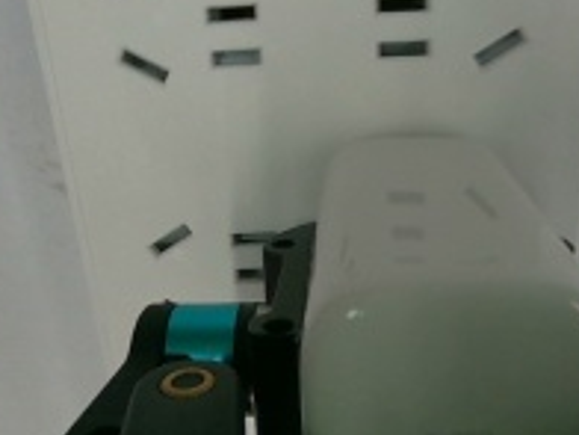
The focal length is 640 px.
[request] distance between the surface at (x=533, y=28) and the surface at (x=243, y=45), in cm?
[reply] 4.2
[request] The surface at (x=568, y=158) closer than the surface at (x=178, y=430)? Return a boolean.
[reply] False
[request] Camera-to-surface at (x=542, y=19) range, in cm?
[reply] 9.0
